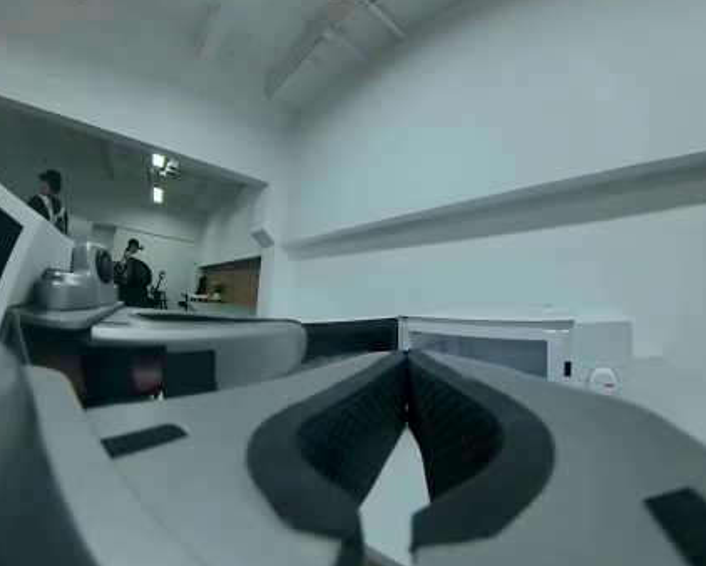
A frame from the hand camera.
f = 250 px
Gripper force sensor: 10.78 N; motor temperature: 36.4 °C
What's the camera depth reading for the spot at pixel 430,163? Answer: 1165 mm.
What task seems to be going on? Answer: Possibly a task with the microwave
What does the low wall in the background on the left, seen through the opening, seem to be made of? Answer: Brick or wood
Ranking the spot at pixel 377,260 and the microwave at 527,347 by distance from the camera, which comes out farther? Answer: The spot at pixel 377,260.
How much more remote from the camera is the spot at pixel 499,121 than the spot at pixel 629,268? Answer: 262 mm.
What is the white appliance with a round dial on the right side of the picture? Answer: A microwave
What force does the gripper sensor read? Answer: The gripper force sensor reads 10.78 N.
